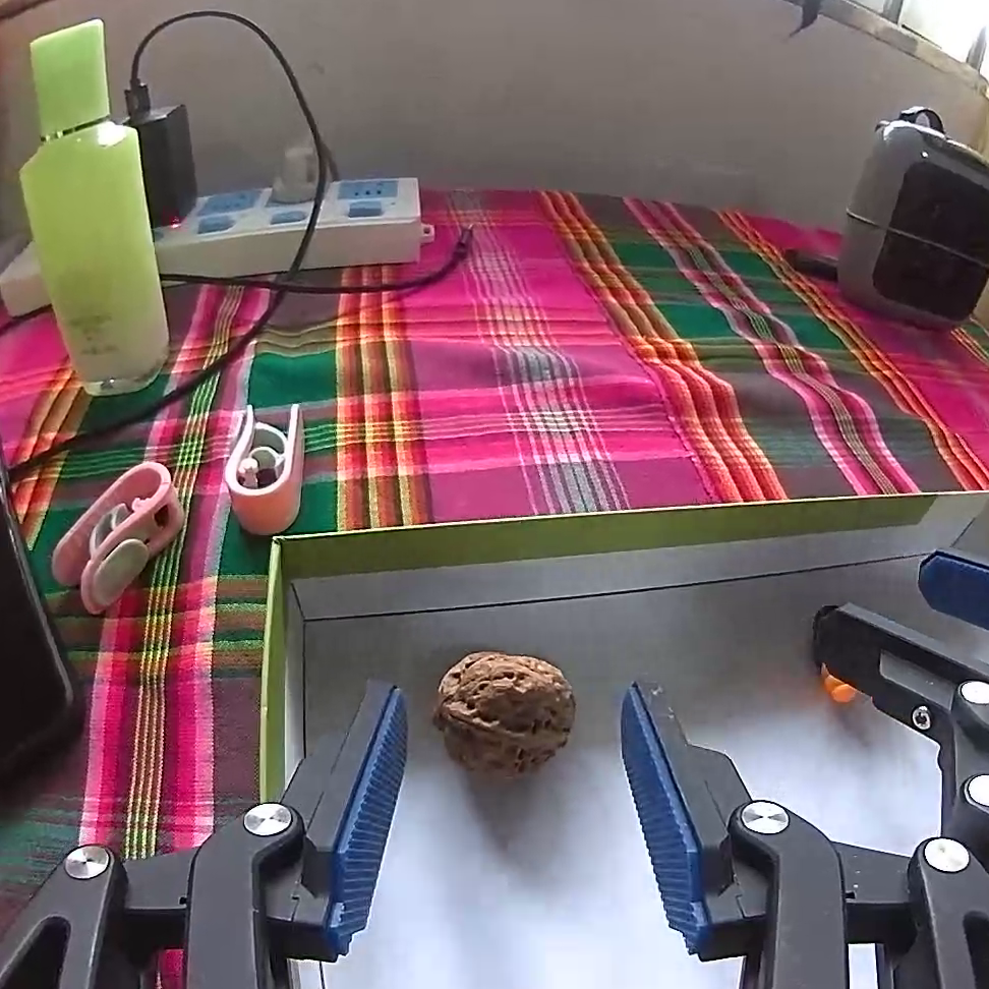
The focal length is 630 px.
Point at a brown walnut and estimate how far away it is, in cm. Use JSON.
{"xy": [504, 709], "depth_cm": 12.7}
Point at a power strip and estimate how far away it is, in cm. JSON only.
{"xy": [291, 221], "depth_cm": 27.8}
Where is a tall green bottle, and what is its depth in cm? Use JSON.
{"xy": [90, 234], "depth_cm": 17.0}
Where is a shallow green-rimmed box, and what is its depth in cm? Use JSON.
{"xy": [615, 525], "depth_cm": 15.7}
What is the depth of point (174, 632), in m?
0.157
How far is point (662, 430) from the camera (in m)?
0.232
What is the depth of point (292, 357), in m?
0.238
